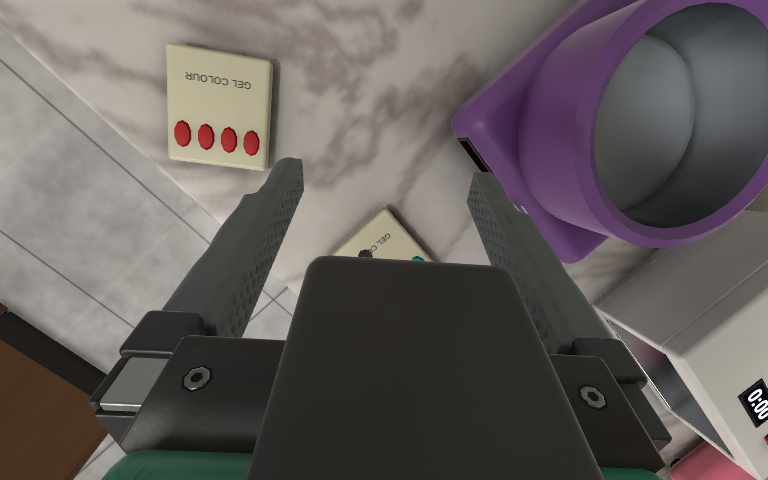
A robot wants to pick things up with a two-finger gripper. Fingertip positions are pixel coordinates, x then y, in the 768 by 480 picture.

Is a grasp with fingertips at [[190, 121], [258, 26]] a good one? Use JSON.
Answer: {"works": false, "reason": "finger_hits_object"}

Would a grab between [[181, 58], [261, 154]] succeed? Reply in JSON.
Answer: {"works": false, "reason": "too_narrow"}

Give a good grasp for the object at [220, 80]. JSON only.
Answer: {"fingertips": [[158, 102], [284, 120]]}

